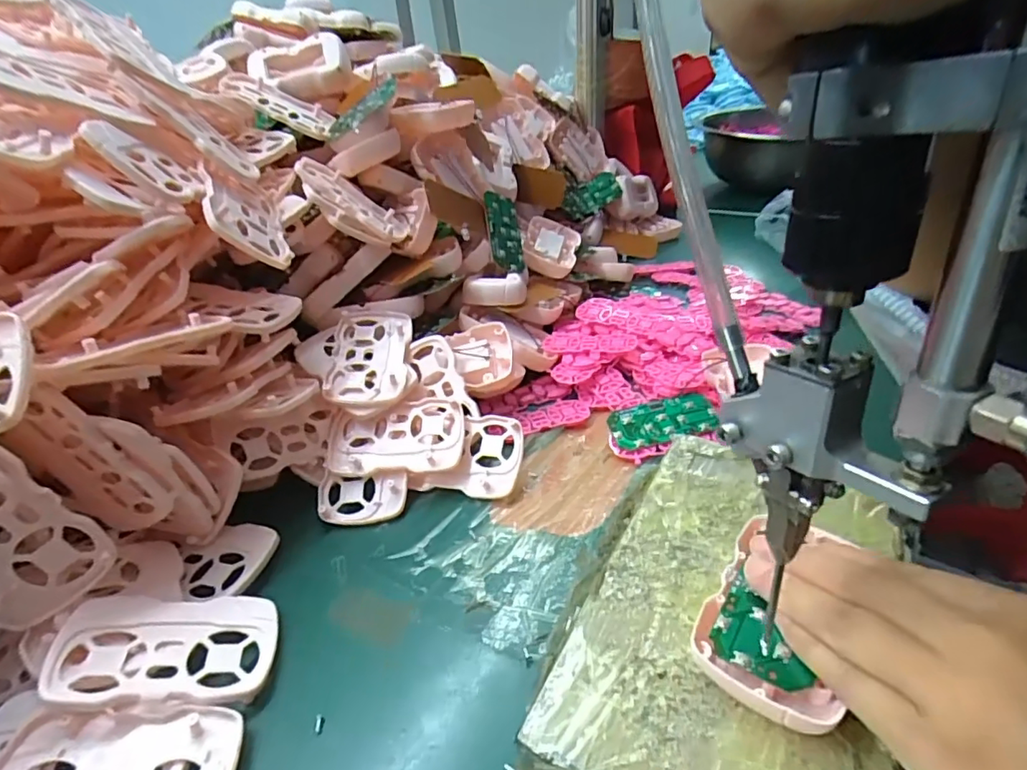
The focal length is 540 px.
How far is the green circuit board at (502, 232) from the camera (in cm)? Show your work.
Opposite edges: (498, 193), (510, 272)
Real size ≈ 7.1 cm
Size in the image = √((510 - 498)² + (272 - 193)²) = 80 px
Depth = focal length × real size / size in the image = 540 × 7.1 / 80 = 47.9 cm
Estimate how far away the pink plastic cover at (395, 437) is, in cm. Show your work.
Opposite edges: (327, 442), (465, 433)
Real size ≈ 9.2 cm
Size in the image = √((465 - 327)² + (442 - 433)²) = 138 px
Depth = focal length × real size / size in the image = 540 × 9.2 / 138 = 36.0 cm
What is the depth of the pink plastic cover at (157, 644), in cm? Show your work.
Opposite edges: (46, 653), (277, 650)
Real size ≈ 10.6 cm
Size in the image = √((277 - 46)² + (653 - 650)²) = 231 px
Depth = focal length × real size / size in the image = 540 × 10.6 / 231 = 24.8 cm
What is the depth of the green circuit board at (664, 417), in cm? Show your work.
Opposite edges: (611, 434), (715, 409)
Real size ≈ 7.5 cm
Size in the image = √((715 - 611)² + (434 - 409)²) = 107 px
Depth = focal length × real size / size in the image = 540 × 7.5 / 107 = 37.9 cm
